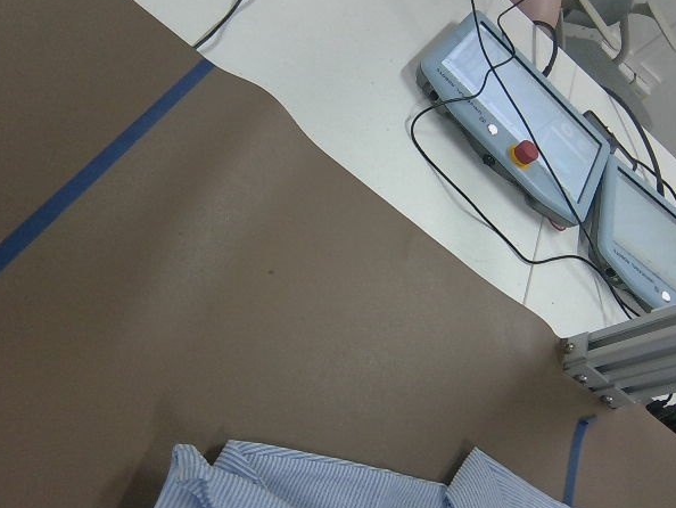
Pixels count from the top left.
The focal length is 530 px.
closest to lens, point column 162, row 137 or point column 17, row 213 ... Point column 17, row 213.
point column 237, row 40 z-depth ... 554 mm.
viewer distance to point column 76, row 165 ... 302 mm.
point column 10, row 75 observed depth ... 304 mm.
